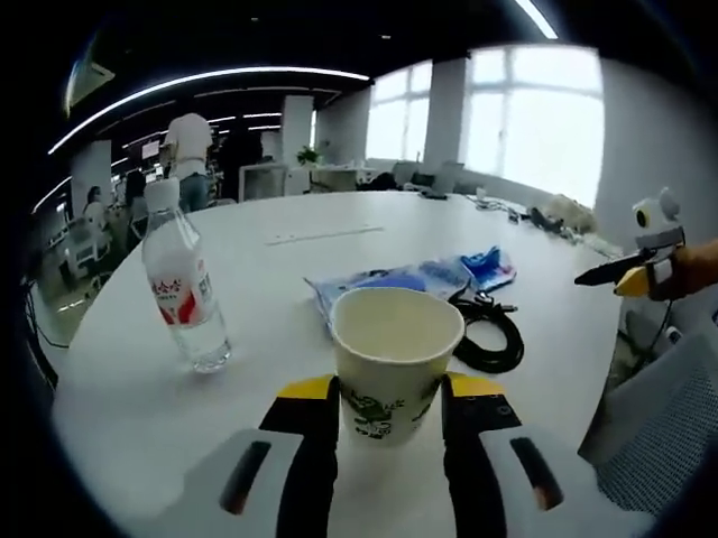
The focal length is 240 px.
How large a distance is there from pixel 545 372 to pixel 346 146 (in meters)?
5.613

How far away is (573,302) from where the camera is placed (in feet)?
1.154

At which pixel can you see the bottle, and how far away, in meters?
(185, 294), 0.136 meters

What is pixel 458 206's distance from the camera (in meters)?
1.038

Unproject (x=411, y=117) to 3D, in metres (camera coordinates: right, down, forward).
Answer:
(0.446, -2.519, 3.127)

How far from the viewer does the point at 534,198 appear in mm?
1951

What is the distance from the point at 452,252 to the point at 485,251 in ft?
0.323

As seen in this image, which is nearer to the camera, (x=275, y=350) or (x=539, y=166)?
(x=275, y=350)

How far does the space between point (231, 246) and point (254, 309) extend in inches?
10.61

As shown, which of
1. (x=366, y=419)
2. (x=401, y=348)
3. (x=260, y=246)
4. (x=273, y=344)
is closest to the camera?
(x=366, y=419)

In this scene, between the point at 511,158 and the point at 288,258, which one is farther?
the point at 511,158

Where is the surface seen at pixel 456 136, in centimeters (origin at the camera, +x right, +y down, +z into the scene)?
(92.4, -177.5, 252.7)

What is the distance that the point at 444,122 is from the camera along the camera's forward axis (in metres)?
2.586

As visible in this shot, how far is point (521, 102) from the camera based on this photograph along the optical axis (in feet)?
5.633

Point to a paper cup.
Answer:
(395, 359)

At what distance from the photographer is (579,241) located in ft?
2.760

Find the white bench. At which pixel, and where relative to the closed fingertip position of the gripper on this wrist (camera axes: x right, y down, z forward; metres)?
(292,269), offset (-0.149, -0.062, 0.253)

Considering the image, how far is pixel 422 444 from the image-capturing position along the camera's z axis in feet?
0.484

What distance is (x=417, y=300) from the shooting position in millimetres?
130

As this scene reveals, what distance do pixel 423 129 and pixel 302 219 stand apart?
126.58 inches
